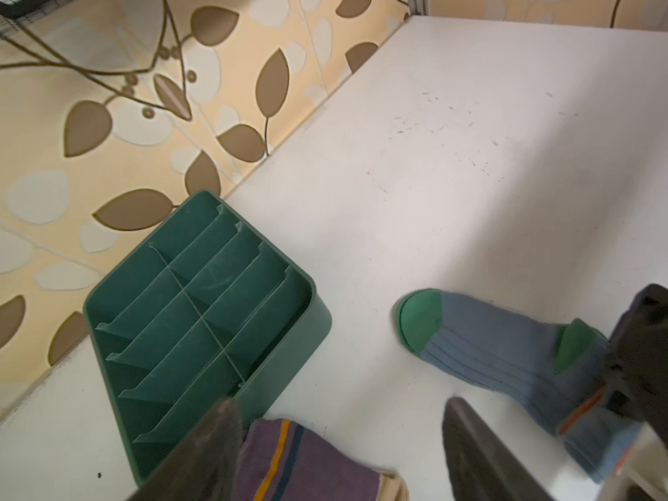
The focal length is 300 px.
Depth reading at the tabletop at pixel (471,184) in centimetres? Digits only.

41.4

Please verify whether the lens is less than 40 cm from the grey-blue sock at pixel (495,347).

Yes.

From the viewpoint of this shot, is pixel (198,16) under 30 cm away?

No.

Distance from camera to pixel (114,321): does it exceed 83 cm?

No.

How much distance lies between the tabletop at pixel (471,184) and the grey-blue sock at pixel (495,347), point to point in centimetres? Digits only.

21.1

